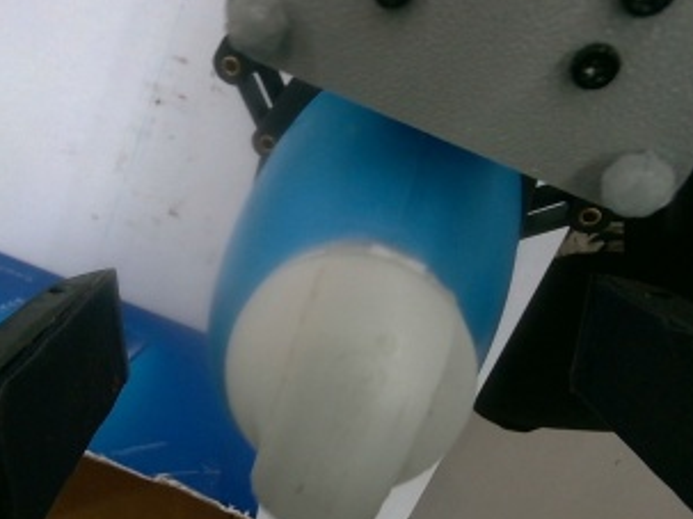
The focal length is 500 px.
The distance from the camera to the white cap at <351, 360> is five centimetres.
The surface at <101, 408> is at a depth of ten centimetres.
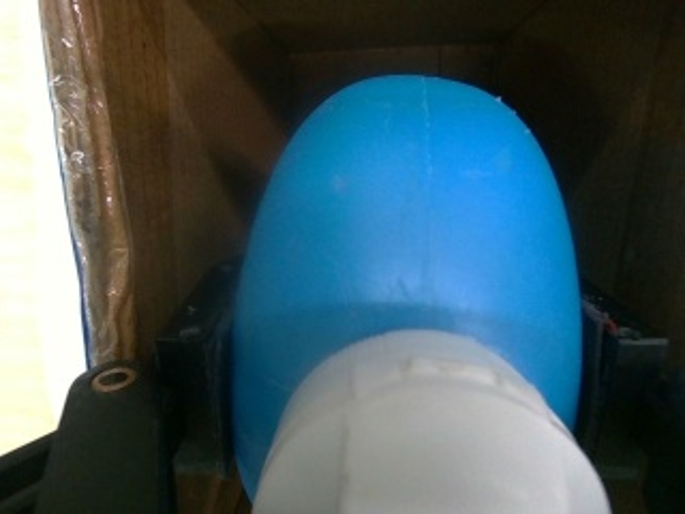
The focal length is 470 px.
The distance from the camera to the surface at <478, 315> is seven centimetres.
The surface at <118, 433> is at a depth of six centimetres.
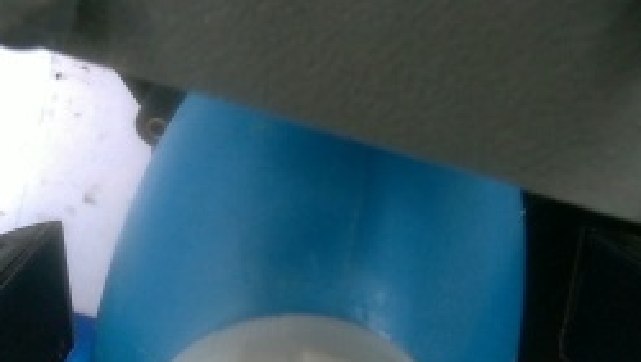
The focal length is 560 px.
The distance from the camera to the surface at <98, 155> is thirty-three centimetres.
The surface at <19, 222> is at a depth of thirty-three centimetres.
